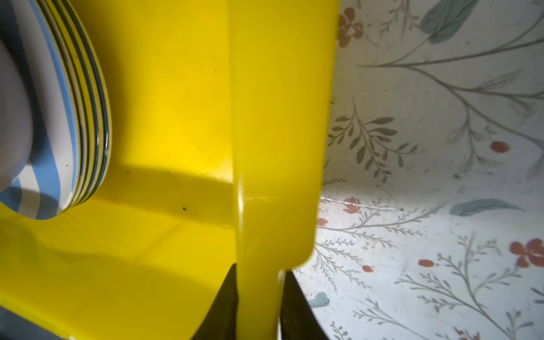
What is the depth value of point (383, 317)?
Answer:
15.0 cm
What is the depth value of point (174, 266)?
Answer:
12.9 cm
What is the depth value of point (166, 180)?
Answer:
16.7 cm
